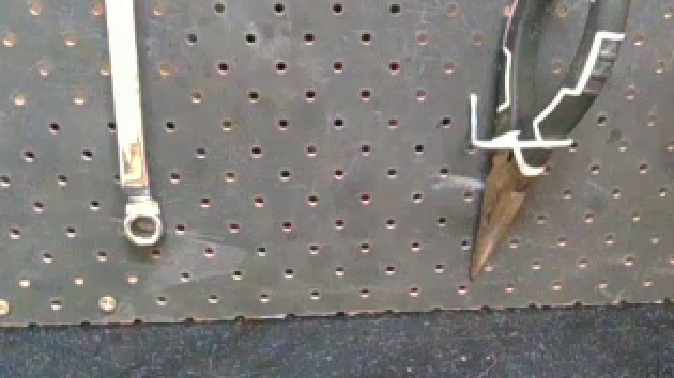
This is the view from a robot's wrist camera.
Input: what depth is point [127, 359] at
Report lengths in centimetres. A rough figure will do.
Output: 34 centimetres
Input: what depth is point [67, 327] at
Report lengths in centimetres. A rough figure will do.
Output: 36 centimetres
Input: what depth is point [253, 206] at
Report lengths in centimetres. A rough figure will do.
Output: 34 centimetres
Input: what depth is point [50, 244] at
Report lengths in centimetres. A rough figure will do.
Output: 34 centimetres
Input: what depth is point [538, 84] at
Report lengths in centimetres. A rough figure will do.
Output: 33 centimetres
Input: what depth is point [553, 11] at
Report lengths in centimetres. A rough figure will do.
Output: 32 centimetres
